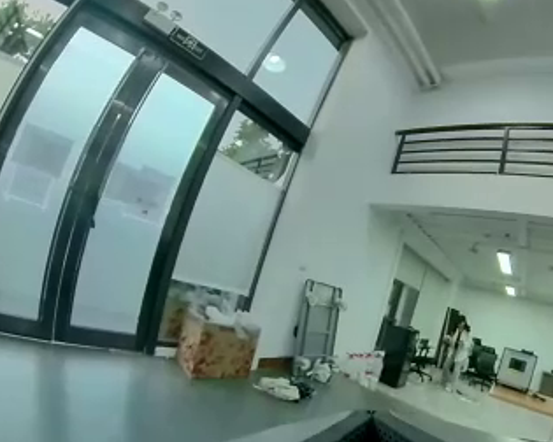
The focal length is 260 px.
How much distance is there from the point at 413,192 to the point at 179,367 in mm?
3268

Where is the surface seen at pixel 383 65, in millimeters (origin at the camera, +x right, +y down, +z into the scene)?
(1439, -2436, 3700)

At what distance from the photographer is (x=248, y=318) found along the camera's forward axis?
2481 millimetres

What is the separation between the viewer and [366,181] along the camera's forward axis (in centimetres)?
359.1

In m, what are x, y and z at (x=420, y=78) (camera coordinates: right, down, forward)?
(2.189, -2.532, 3.921)

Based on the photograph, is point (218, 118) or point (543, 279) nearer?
point (218, 118)

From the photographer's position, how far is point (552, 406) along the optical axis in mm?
1270

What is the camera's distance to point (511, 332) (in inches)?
181.26

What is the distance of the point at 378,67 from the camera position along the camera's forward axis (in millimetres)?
3628

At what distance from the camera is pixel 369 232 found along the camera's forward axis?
3.693m

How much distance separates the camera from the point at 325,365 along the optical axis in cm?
269.7

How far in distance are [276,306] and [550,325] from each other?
7.012 metres

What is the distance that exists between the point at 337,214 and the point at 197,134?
70.66 inches

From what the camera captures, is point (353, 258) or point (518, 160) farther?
point (353, 258)

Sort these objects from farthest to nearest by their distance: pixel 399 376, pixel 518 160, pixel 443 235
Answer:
pixel 443 235 → pixel 399 376 → pixel 518 160

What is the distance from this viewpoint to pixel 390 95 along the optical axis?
382.9 centimetres

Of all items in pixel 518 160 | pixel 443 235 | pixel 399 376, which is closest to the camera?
pixel 518 160

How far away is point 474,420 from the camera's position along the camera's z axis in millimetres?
2437

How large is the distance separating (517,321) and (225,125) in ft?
25.035

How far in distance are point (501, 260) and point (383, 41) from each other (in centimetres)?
391.6

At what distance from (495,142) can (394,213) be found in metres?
1.859

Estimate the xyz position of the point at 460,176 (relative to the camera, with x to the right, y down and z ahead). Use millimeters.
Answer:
(2116, -643, 2699)

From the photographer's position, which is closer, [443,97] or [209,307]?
[209,307]
